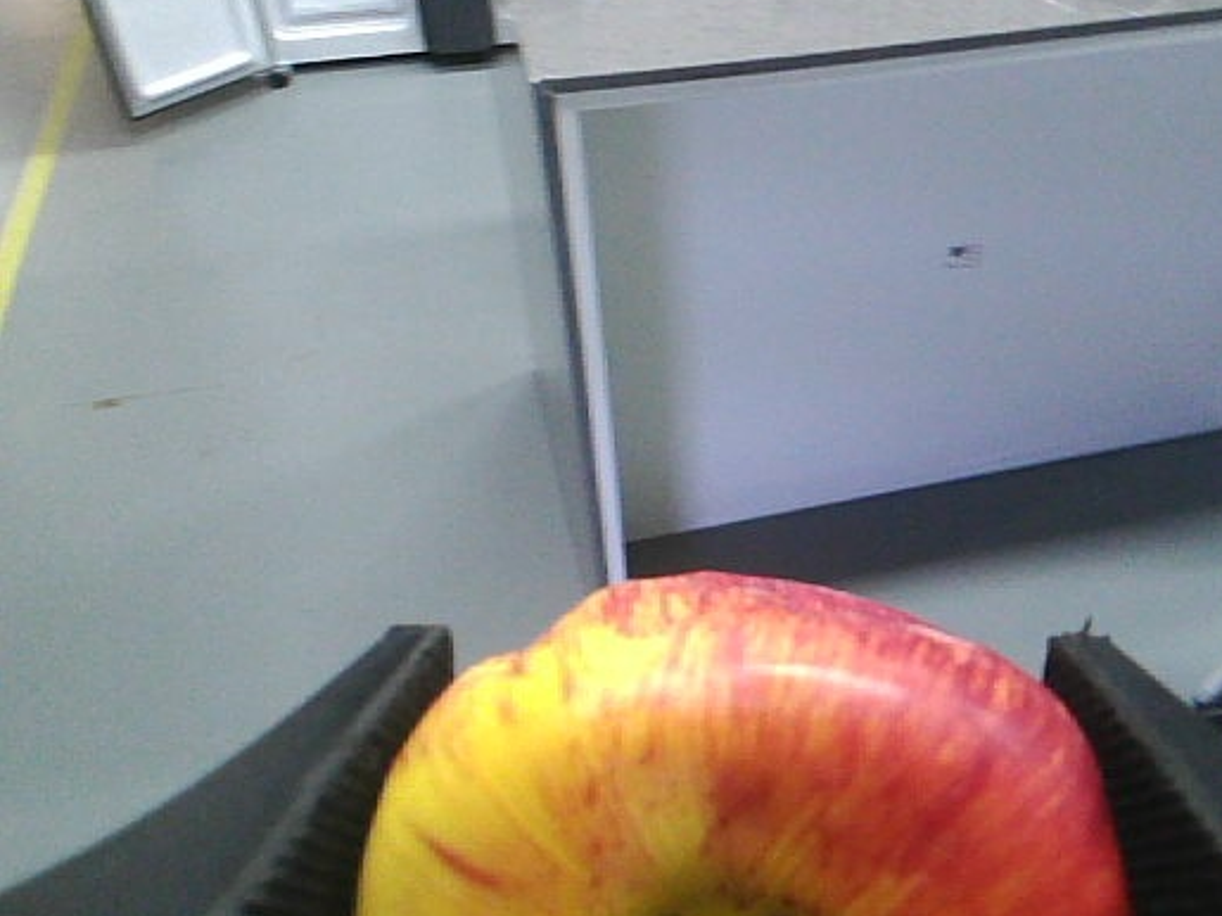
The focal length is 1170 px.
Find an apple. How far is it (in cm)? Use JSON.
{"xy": [743, 803], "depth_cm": 9.2}
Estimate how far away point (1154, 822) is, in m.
0.090
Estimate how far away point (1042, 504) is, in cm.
188.9
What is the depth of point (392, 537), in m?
1.802
